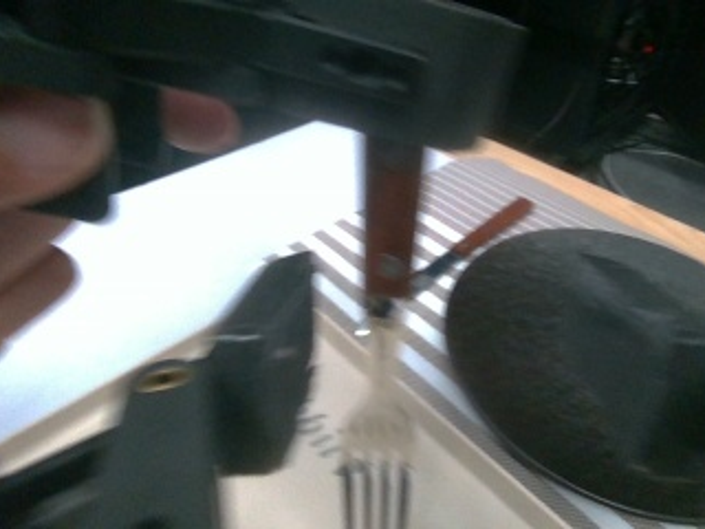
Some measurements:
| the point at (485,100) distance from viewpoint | 3 inches. |
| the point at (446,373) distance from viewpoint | 11 inches. |
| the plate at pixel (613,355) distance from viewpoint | 3 inches. |
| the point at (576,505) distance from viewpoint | 9 inches. |
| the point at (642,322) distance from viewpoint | 3 inches. |
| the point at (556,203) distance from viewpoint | 16 inches. |
